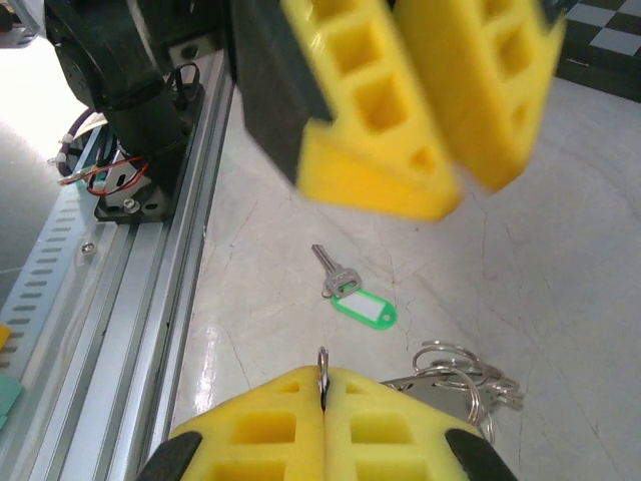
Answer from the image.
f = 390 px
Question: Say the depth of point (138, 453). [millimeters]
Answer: 238 mm

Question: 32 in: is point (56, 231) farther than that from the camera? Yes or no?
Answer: no

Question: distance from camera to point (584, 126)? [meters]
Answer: 0.379 m

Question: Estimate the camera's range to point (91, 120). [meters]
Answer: 0.426 m

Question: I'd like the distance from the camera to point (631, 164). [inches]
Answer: 13.6 in

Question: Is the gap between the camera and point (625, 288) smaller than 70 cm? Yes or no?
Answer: yes

